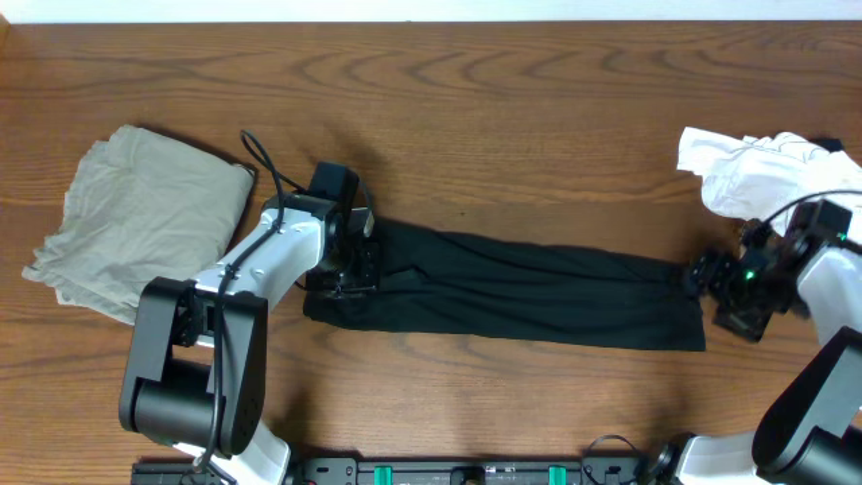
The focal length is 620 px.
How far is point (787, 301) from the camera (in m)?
0.694
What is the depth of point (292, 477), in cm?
69.8
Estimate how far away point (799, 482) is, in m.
0.454
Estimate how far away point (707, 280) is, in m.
0.776
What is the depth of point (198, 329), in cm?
50.1
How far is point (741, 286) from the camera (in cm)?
75.3
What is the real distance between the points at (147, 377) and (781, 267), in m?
0.627
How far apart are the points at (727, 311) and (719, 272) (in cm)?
5.1
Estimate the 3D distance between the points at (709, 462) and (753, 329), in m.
0.232
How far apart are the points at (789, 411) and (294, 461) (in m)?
0.515
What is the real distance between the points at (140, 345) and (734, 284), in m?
0.669
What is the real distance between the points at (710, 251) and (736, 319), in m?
0.093
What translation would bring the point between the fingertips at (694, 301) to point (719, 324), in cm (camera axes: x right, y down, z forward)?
2.9, 3.1, -1.7
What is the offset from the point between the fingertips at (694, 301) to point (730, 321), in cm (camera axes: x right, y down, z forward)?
1.0, 1.8, -8.7
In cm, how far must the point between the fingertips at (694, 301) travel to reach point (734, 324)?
9.1
